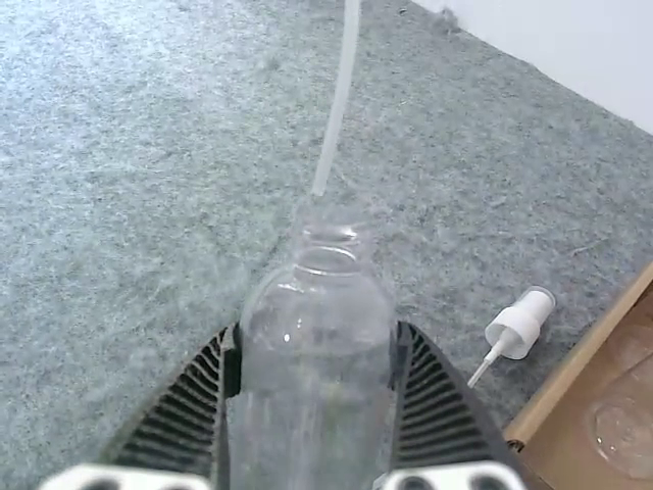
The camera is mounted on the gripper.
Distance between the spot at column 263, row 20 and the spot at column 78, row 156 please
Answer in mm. ~203 millimetres
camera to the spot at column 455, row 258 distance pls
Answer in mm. ~268 millimetres
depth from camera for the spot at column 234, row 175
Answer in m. ~0.29 metres
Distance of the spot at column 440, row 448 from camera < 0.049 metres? nope
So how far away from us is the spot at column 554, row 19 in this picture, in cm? ~38 centimetres
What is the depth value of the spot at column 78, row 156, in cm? ~29 centimetres
